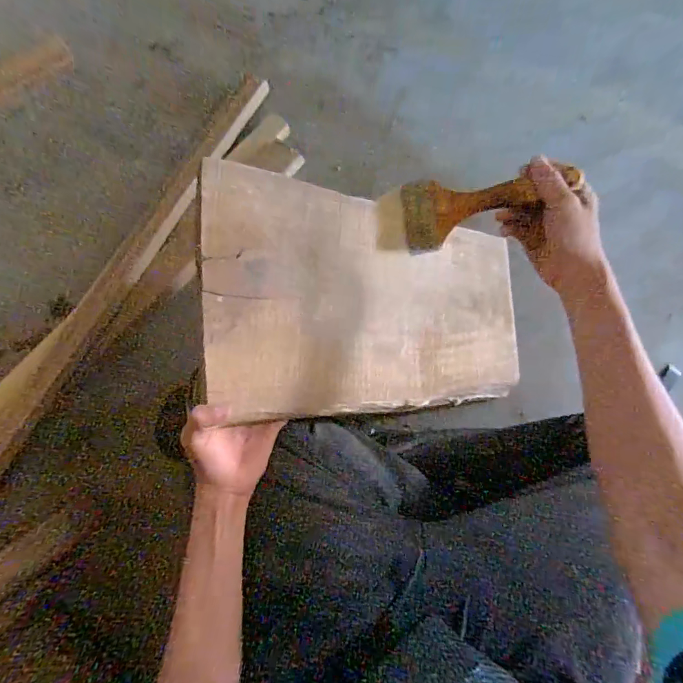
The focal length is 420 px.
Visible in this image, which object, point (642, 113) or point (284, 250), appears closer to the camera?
point (284, 250)

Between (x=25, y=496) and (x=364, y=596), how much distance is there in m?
0.429

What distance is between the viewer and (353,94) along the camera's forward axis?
26.24 inches

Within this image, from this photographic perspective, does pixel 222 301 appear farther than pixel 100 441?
No

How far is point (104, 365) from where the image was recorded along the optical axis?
56.6 centimetres

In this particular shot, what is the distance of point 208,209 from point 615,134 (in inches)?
25.11

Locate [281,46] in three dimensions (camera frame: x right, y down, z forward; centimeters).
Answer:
(-10.1, -49.5, 70.3)

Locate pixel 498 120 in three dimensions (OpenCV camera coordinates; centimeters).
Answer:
(24.2, -34.1, 64.7)

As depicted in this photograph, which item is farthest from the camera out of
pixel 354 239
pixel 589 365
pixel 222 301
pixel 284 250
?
pixel 354 239

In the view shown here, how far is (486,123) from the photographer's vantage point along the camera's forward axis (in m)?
0.647

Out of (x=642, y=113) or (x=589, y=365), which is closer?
(x=589, y=365)

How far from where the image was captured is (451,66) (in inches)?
26.48

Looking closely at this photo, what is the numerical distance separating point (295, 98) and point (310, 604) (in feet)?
2.262

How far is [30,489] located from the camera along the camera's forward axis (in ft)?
1.689

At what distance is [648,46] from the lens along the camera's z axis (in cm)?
68.9

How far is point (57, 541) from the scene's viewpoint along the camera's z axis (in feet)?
1.653

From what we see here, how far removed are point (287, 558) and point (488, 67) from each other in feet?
2.478

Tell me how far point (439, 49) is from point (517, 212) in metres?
0.475

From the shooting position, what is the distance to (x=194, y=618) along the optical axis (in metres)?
0.317

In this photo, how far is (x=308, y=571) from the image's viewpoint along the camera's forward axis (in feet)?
1.228

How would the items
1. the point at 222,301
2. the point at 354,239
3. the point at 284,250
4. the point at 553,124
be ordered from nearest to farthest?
the point at 222,301 < the point at 284,250 < the point at 354,239 < the point at 553,124

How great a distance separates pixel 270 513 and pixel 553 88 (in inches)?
28.65

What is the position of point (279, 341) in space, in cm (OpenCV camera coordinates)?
(-5.8, 0.0, 39.4)
